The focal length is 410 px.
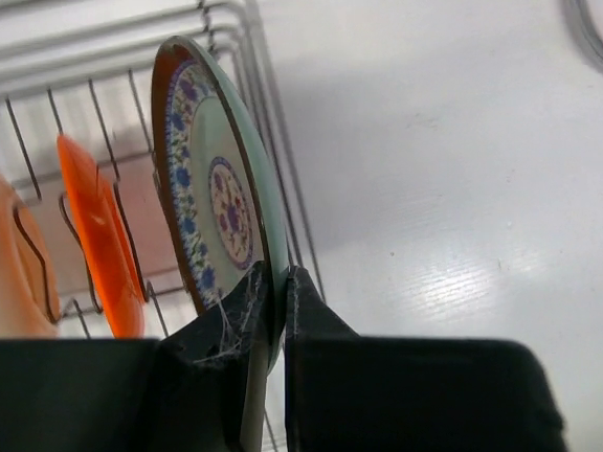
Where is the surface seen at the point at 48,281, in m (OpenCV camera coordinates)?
(-0.173, 0.038, 0.276)

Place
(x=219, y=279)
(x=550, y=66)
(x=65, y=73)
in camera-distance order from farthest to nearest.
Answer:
(x=550, y=66), (x=65, y=73), (x=219, y=279)

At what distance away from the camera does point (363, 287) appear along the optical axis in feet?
1.201

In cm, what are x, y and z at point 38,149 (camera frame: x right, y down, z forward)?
(-20.9, -6.1, 32.1)

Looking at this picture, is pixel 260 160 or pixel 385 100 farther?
pixel 385 100

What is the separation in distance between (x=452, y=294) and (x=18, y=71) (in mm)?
404

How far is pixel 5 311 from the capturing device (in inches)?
8.49

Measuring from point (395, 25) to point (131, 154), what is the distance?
0.774 ft

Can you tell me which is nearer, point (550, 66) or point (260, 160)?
point (260, 160)

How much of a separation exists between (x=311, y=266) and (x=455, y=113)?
0.178 metres

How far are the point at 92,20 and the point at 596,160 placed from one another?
0.435 m

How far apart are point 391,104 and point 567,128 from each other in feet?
0.519

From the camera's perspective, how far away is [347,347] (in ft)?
0.111

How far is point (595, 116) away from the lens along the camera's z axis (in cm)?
35.5

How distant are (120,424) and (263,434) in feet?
0.259

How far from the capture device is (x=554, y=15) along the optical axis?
0.338 m

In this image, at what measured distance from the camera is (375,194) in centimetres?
35.2

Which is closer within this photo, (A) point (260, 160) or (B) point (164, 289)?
(A) point (260, 160)

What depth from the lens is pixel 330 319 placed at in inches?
3.63

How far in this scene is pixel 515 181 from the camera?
0.360 meters

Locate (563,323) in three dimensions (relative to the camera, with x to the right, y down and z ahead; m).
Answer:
(0.249, 0.093, 0.389)

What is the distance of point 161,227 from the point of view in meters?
0.339

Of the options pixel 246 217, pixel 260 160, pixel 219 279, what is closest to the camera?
pixel 260 160
